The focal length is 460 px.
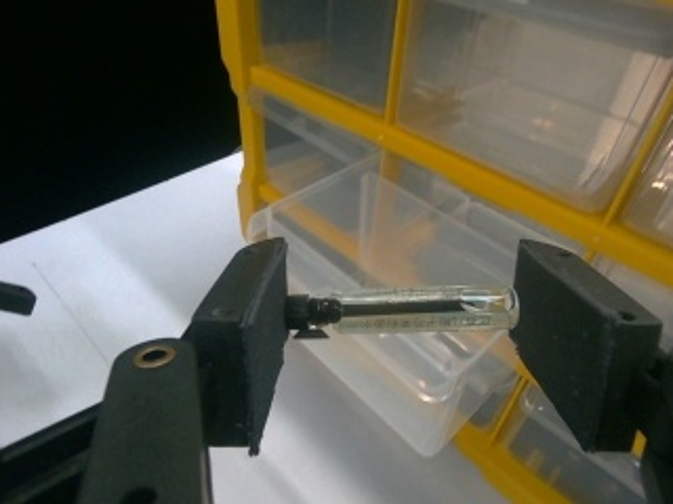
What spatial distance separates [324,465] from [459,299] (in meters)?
0.277

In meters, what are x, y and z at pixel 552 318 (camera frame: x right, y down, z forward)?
(0.040, 0.012, 0.082)

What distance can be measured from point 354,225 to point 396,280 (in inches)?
1.75

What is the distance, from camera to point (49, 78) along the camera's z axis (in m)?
0.926

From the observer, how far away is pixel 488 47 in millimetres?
192

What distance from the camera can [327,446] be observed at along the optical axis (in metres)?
0.332

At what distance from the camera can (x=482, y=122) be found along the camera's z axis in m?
0.209

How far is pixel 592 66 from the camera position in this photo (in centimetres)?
16.7

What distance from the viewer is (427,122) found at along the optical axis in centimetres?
22.9

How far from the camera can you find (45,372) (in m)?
0.372

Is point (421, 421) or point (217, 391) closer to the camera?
point (217, 391)

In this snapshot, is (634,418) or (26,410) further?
(26,410)

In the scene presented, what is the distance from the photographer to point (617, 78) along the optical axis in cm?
16.3

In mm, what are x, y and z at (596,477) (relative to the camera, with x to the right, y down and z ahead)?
(152, 132, 258)

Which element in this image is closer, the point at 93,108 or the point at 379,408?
the point at 379,408

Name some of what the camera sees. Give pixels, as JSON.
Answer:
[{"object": "clear drawer", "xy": [394, 379]}, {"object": "small clear vial", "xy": [419, 309]}]

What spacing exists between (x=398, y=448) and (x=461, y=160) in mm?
219

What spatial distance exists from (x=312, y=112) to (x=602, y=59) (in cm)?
16.4
